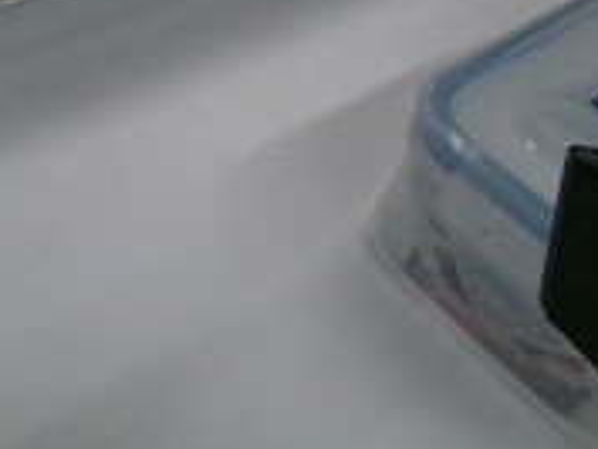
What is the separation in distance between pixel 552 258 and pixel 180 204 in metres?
0.115

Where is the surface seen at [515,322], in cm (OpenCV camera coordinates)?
(4.7, 2.2, 18.2)

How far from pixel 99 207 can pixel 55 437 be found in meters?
0.063

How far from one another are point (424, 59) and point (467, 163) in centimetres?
11.6

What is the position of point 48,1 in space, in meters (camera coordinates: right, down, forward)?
(-0.084, -0.076, 0.234)

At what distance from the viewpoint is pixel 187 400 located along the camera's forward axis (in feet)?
0.553

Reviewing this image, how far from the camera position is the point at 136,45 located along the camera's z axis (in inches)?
9.20

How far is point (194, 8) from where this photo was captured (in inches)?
10.02

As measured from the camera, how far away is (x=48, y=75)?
0.215 m

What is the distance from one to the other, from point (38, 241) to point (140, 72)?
0.073 metres

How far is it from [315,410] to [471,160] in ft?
0.218

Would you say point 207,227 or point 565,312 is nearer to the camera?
point 565,312

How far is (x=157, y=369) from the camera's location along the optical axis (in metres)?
0.170

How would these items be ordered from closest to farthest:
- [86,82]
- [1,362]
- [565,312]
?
[565,312] → [1,362] → [86,82]

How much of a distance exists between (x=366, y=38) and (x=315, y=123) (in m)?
0.053

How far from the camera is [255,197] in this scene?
211 mm

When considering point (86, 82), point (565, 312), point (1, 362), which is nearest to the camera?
point (565, 312)

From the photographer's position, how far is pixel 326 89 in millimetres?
248

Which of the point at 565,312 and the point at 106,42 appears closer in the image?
the point at 565,312

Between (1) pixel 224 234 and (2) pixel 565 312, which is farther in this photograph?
(1) pixel 224 234

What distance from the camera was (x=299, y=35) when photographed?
26.1cm

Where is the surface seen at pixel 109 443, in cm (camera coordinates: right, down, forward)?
(-4.1, 4.7, 15.7)

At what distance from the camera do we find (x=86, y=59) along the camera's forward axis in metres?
0.223
